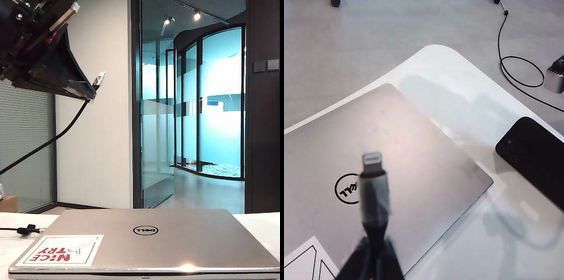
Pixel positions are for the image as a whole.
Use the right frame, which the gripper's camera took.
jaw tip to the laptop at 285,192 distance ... 24.7 cm
